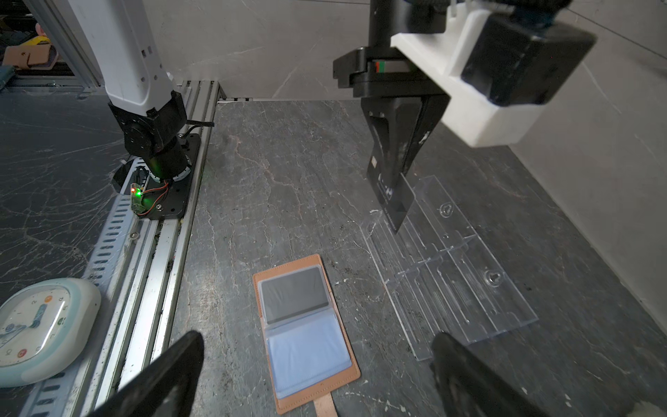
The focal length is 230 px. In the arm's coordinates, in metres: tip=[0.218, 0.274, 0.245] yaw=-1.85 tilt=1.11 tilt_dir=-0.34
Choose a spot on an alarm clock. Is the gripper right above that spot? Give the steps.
Alarm clock: pixel (47, 315)
Going straight down, the gripper lands at: (296, 376)
Error right in the picture ≈ -0.287 m
Error up in the picture ≈ 0.055 m
Picture right, in the arm's axes = (cos(yaw), sin(yaw)) = (cos(-1.85), sin(-1.85)) = (-0.276, -0.961)
Picture up, in the arm's axes = (-sin(yaw), cos(yaw)) = (0.961, -0.276)
Move = error right * picture right + error up * picture up = -0.287 * (-0.276, -0.961) + 0.055 * (0.961, -0.276) = (0.132, 0.261) m
New position = tip + move = (0.218, 0.274) + (0.132, 0.261) = (0.350, 0.535) m
Length of the move = sqrt(0.132^2 + 0.261^2) = 0.292 m
Lined up (within 0.02 m)? 0.292 >= 0.02, so no
